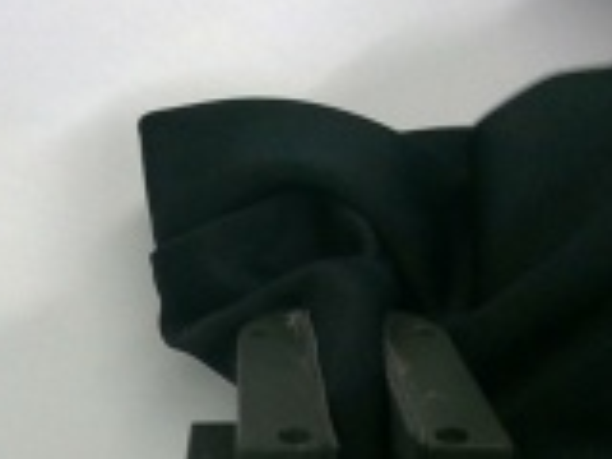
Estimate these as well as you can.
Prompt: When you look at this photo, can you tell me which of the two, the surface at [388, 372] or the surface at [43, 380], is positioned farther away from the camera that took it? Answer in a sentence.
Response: The surface at [43, 380] is further away.

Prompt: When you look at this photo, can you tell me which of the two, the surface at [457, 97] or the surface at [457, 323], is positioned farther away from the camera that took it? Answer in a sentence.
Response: The surface at [457, 97] is further away.

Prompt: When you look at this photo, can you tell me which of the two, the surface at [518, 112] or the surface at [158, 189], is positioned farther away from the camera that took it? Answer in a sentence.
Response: The surface at [518, 112] is further away.

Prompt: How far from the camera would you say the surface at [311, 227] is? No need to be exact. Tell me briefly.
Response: Close to 13 cm.

